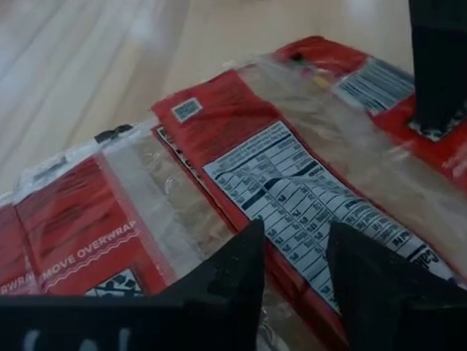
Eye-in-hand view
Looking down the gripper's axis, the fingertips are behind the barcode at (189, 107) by 6.7 centimeters.
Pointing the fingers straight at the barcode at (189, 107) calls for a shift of 5.2 centimeters left and 3.5 centimeters up.
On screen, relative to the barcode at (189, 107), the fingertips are lower.
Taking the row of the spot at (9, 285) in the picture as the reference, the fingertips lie above it.
